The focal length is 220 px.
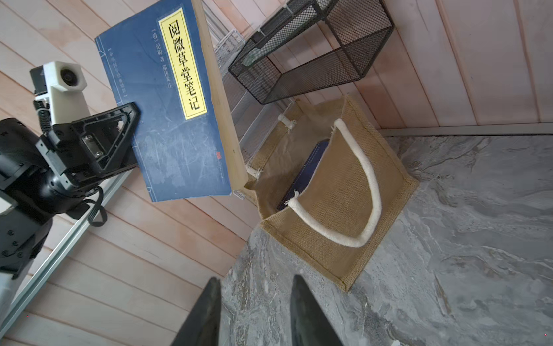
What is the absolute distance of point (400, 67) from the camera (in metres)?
0.472

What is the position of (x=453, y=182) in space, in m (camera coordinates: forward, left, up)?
(0.429, -0.316, -0.015)

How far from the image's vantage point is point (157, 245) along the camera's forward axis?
0.664m

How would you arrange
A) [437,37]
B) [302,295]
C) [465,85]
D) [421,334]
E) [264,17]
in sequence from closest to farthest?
[302,295]
[421,334]
[437,37]
[465,85]
[264,17]

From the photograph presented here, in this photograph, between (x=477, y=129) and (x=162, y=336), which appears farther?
(x=162, y=336)

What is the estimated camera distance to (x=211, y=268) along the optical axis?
759 mm

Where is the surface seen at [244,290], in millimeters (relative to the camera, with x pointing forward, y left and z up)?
(649, 95, -315)

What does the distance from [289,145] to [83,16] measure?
614mm

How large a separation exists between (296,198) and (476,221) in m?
0.289

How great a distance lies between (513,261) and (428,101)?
30.4 centimetres

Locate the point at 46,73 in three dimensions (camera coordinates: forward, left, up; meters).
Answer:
(0.217, 0.253, 0.101)

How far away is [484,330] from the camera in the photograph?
312 mm

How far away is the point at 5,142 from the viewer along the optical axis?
0.227 metres

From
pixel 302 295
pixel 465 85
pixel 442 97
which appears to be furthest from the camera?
pixel 442 97

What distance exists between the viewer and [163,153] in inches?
8.97

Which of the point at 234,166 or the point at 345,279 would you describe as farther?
the point at 345,279

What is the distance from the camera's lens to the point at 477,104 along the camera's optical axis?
1.466ft

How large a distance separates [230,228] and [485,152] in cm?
67.3

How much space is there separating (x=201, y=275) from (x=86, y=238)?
352 mm

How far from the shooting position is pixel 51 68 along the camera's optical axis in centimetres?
21.6

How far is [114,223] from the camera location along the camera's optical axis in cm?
59.9

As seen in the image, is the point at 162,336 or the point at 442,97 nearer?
the point at 442,97

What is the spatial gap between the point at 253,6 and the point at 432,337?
0.699 meters
